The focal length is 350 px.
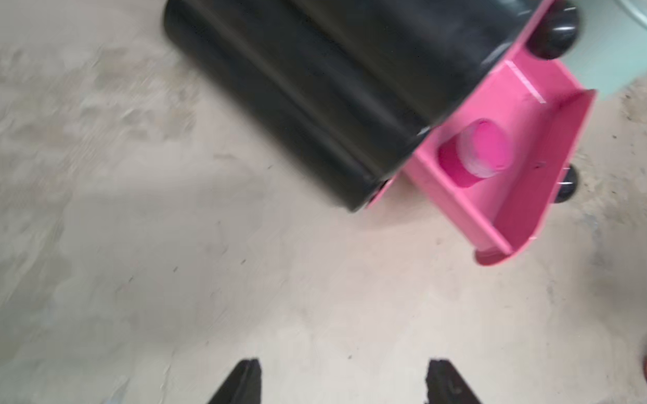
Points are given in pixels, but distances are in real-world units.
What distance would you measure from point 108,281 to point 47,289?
0.031 metres

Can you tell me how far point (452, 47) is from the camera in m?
0.132

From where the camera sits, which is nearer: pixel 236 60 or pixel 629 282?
pixel 236 60

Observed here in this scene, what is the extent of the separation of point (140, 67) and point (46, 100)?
0.065 metres

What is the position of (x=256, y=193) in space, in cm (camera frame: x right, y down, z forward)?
(-5.0, -0.7, 26.8)

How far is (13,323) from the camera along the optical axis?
0.211 m

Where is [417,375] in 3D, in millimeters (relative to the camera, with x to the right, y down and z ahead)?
(68, 114, 250)

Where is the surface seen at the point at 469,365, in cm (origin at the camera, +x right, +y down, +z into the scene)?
(11.0, 11.4, 26.1)

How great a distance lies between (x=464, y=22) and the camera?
5.03 inches

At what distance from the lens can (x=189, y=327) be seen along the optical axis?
22.9 centimetres

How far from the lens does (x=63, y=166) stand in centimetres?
24.4

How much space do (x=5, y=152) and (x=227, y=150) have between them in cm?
13.5

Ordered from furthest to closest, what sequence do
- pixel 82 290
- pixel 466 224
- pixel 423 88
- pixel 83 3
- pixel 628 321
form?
pixel 628 321
pixel 83 3
pixel 82 290
pixel 466 224
pixel 423 88

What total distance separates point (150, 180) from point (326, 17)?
16.7cm

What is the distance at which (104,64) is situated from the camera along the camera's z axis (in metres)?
0.275

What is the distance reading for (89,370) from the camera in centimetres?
21.1

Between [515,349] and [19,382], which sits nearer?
[19,382]

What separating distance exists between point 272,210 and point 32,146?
6.31 inches

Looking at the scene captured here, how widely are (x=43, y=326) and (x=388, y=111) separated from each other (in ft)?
0.732

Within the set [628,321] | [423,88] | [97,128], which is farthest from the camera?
[628,321]

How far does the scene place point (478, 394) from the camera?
0.839 feet

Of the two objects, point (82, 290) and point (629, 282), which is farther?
point (629, 282)

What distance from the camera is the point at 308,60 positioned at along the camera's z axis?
19.0 cm
